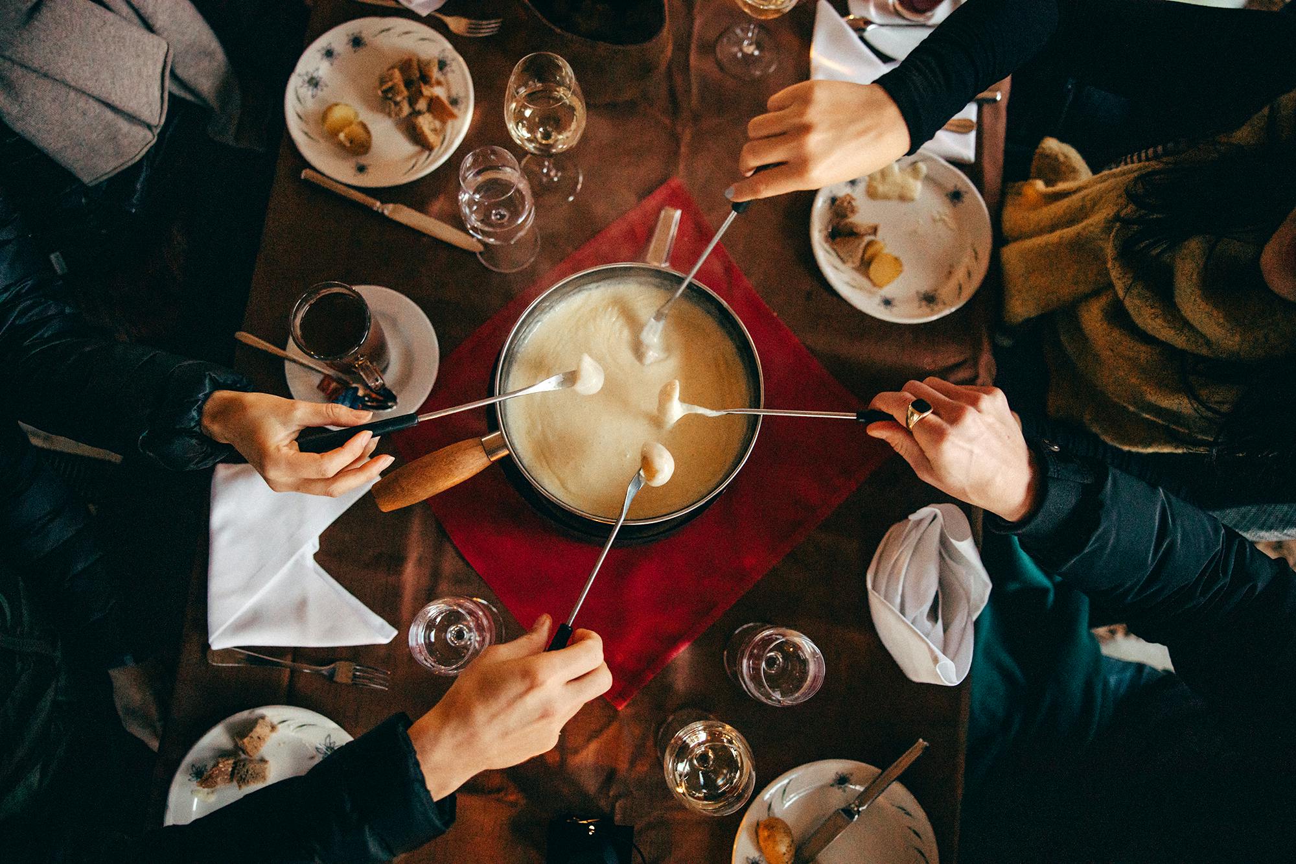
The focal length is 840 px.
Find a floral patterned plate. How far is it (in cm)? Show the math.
Position in the image: (832, 793)
Opposite edges: (749, 805), (930, 829)
Apparent size = √((930 - 749)² + (829 - 805)²) = 183 px
Real size ≈ 17.4 cm
Depth = focal length × real size / apparent size = 840 × 17.4 / 183 = 79.9 cm
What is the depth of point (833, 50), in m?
0.952
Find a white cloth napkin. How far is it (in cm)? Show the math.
Position in the image: (277, 570)
Opposite edges: (216, 467), (325, 645)
Apparent size = √((325 - 216)² + (645 - 467)²) = 209 px
Real size ≈ 20.4 cm
Depth = focal length × real size / apparent size = 840 × 20.4 / 209 = 82.0 cm
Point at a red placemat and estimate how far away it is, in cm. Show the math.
Position in the image: (704, 541)
Opposite edges: (497, 595), (812, 358)
Apparent size = √((812 - 497)² + (595 - 358)²) = 394 px
Real size ≈ 40.1 cm
Depth = focal length × real size / apparent size = 840 × 40.1 / 394 = 85.5 cm
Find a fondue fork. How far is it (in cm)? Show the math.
Position in the image: (413, 419)
Opposite edges: (297, 445), (574, 378)
Apparent size = √((574 - 297)² + (445 - 378)²) = 285 px
Real size ≈ 25.5 cm
Depth = focal length × real size / apparent size = 840 × 25.5 / 285 = 75.2 cm
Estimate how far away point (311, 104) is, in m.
0.904
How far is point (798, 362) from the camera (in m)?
0.898
